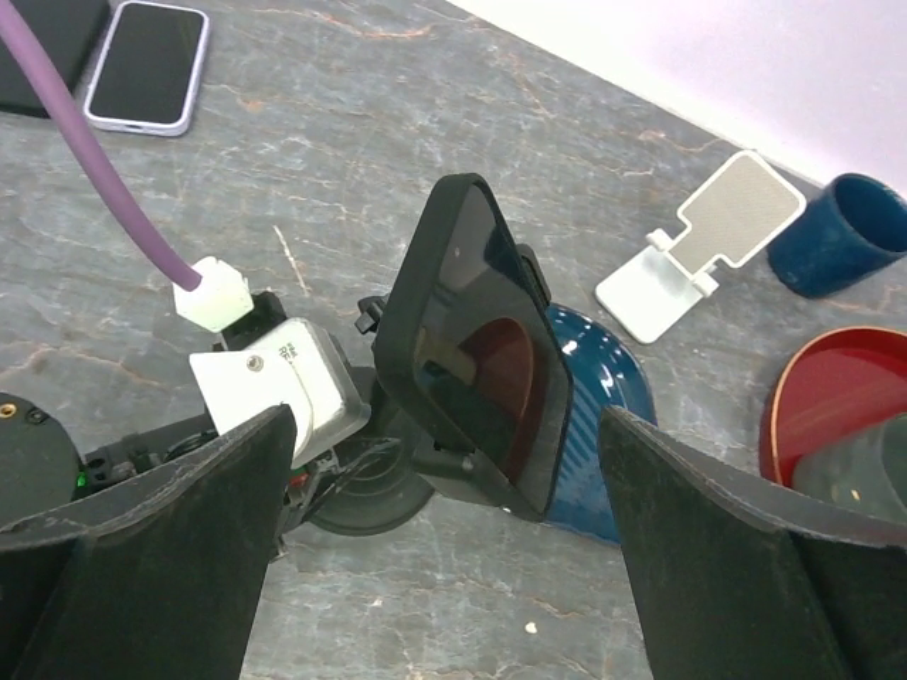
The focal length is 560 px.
To bring the tool in line with the blue dish located at (x=610, y=378), nudge it right.
Measured along the approach axis, the fingertips are short of the blue dish located at (x=610, y=378) by 16.6 cm.
